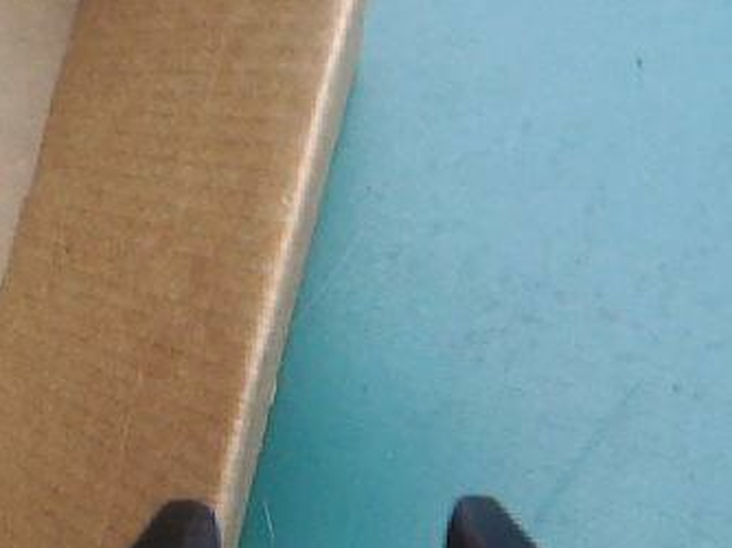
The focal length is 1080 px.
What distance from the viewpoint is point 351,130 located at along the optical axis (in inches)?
11.86

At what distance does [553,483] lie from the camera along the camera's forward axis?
29.5cm

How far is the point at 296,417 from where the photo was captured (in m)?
0.293

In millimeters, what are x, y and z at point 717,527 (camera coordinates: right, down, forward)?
(94, 68, 296)

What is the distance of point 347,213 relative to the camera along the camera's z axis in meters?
0.299

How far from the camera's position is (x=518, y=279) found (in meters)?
0.301

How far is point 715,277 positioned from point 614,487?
2.51 inches

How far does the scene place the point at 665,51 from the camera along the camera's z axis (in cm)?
30.8

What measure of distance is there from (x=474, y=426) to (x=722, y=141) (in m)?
0.104

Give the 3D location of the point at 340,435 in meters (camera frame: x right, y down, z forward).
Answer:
(-0.007, 0.044, 0.294)

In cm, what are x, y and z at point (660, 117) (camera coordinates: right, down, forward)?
(8.1, -4.3, 30.6)

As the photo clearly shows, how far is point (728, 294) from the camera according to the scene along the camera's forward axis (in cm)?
30.2

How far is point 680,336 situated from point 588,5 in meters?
0.095

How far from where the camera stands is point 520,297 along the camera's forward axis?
300 millimetres

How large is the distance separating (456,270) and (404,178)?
29mm

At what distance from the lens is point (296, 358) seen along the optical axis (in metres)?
0.295

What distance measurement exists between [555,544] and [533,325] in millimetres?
59
